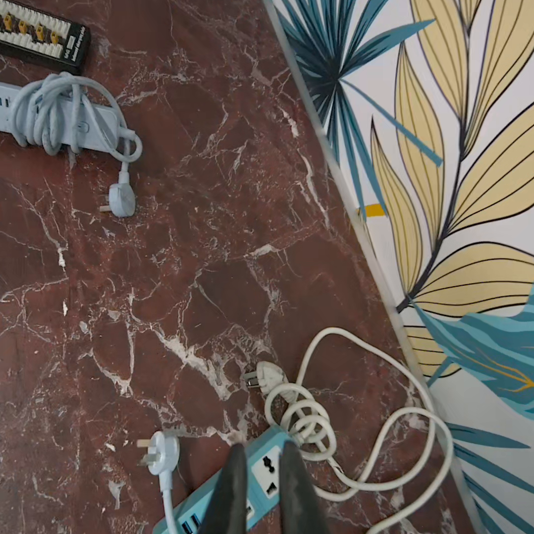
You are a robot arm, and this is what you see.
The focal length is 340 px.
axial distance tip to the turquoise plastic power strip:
16.7 cm
